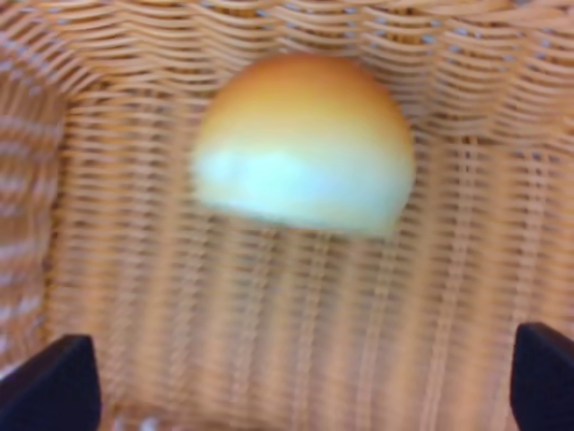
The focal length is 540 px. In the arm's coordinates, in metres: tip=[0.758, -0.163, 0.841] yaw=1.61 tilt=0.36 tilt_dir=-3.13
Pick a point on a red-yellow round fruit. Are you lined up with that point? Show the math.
Red-yellow round fruit: pixel (305, 144)
Spot straight below the gripper: (293, 287)
Offset right in the image ≈ 0.002 m
Offset up in the image ≈ 0.050 m
Image right, in the arm's axes = (cos(yaw), sin(yaw)) = (cos(1.61), sin(1.61)) = (-0.039, 0.999)
Image up, in the arm's axes = (-sin(yaw), cos(yaw)) = (-0.999, -0.039)
Move = offset right × image right + offset up × image up = 0.002 × (-0.039, 0.999) + 0.050 × (-0.999, -0.039) = (-0.050, 0.000) m
Goal = tip + move = (0.758, -0.163) + (-0.050, 0.000) = (0.708, -0.163) m
Length of the move = √((-0.050)² + 0.000²) = 0.050 m
Lined up (within 0.02 m)? 0.050 ≥ 0.02, so no
